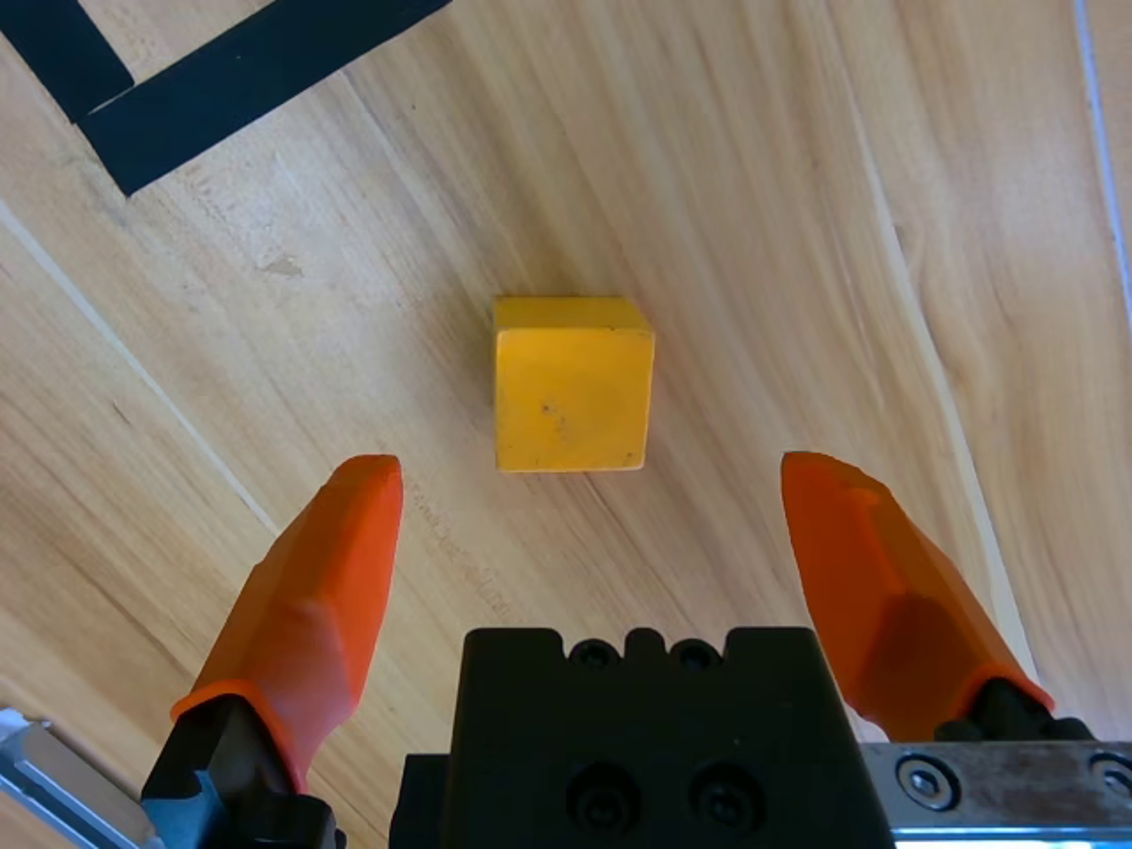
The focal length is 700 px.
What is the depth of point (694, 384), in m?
0.224
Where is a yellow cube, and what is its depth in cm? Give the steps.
Pixel: (572, 354)
Opposite edges: (496, 384), (650, 384)
Span in pixels = 650 - 496 = 154 px
True span: about 3.9 cm
Distance from the camera = focal length * true span / span in pixels = 700 * 3.9 / 154 = 17.7 cm
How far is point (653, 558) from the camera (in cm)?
24.8
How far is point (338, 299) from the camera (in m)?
0.200
